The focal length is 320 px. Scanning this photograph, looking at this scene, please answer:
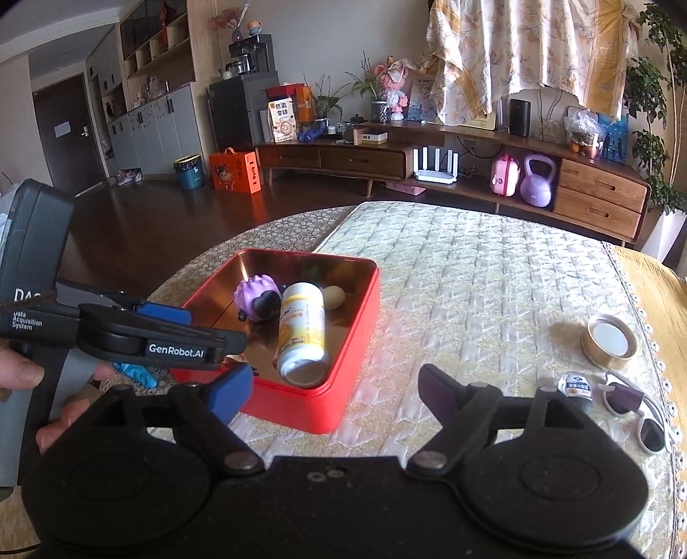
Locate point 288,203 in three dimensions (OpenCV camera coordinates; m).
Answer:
(-0.310, -0.573, 1.973)

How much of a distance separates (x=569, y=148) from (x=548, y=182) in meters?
0.296

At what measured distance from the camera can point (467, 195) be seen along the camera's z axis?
60.86 inches

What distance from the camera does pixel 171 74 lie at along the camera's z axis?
93.65 inches

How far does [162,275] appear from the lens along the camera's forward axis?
148.1 cm

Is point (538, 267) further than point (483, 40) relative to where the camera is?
No

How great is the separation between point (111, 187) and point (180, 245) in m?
3.244

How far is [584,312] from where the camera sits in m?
0.329

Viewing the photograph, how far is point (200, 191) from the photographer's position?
2465 millimetres

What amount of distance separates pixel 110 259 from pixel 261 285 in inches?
78.32

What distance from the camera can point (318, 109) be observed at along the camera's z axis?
2025mm

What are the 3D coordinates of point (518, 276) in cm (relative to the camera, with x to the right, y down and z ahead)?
(25.7, -2.4, 40.3)

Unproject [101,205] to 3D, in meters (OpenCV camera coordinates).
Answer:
(-2.773, -1.038, 2.910)

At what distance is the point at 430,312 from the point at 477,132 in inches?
59.89

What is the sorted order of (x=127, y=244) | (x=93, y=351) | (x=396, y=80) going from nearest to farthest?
(x=93, y=351)
(x=396, y=80)
(x=127, y=244)

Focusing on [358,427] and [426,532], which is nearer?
[426,532]

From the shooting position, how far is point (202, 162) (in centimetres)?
250.5

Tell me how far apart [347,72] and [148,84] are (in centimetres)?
266.5

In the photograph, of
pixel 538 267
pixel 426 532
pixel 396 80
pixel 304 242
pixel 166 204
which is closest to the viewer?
pixel 426 532

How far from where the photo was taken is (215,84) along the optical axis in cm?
198.3

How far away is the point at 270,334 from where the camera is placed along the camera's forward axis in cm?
35.1

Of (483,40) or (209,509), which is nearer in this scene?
(209,509)

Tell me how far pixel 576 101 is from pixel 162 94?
11.305 feet
